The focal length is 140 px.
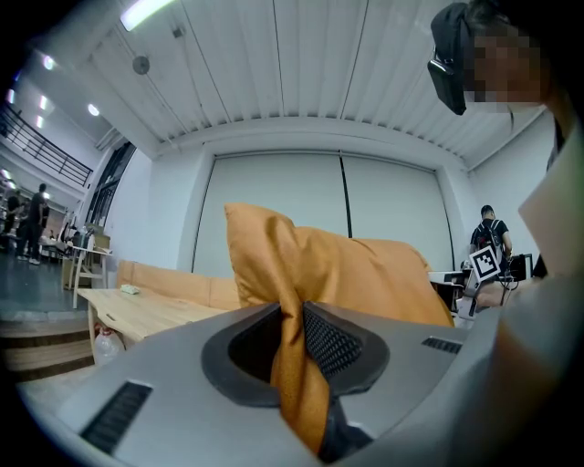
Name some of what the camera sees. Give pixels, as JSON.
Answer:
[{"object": "light wooden desk", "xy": [154, 314]}]

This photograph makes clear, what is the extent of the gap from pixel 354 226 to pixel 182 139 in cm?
271.3

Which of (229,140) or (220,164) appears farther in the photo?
(220,164)

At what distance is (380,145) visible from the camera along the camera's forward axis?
4.783 ft

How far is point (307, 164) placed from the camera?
161.0cm

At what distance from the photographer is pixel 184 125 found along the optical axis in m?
1.37

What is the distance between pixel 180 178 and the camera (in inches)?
55.86

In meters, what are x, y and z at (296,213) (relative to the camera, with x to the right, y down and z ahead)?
(0.051, -0.215, 1.464)

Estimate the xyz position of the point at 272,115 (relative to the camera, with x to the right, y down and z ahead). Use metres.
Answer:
(-0.244, -1.533, 1.442)

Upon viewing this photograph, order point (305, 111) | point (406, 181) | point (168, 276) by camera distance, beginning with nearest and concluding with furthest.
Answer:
point (168, 276) → point (305, 111) → point (406, 181)

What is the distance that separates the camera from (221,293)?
3.484 ft

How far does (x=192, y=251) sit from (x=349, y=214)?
183.4cm

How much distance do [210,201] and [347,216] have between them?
1650mm

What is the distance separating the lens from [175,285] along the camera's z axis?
106.1 cm

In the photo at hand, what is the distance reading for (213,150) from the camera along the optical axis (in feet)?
5.36

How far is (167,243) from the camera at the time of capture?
3.993ft

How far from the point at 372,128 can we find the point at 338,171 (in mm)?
850
